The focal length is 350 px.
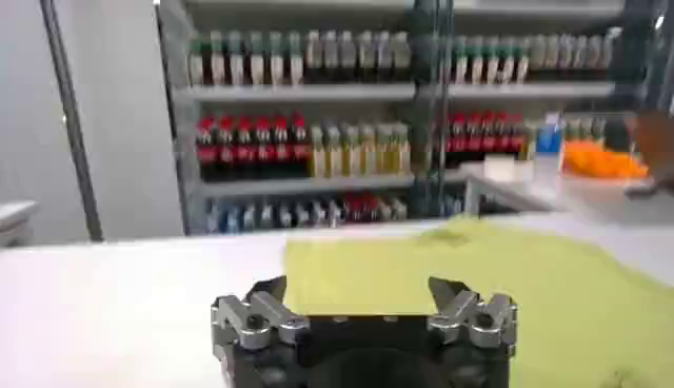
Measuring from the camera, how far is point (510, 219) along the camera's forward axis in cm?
64.1

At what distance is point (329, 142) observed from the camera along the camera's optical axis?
1.405 m

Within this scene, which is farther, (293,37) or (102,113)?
(102,113)

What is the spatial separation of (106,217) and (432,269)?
1.990 m

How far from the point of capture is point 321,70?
1353 mm

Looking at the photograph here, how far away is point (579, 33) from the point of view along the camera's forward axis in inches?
59.90

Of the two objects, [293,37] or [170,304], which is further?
[293,37]

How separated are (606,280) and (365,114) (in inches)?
44.12

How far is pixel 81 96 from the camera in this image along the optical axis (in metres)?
1.702

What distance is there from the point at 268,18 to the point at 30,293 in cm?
115.0

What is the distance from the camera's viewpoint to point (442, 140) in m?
1.344

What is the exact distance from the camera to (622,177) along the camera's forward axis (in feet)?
2.861

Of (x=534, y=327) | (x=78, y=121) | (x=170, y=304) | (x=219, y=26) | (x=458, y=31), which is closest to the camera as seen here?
(x=534, y=327)

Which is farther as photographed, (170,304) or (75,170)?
(75,170)

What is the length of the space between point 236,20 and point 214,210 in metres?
0.721

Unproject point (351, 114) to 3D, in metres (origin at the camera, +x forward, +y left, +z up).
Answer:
(1.430, -0.053, 0.346)

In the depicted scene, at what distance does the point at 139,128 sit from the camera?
70.03 inches

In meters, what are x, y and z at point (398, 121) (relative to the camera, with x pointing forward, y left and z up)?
(1.476, -0.256, 0.326)

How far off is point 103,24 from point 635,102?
2449mm

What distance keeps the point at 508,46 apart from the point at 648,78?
62.8 centimetres

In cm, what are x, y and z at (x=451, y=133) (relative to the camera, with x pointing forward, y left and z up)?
(142.4, -46.3, 26.7)

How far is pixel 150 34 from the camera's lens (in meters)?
1.654

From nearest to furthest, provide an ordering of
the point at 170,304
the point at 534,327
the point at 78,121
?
the point at 534,327 → the point at 170,304 → the point at 78,121
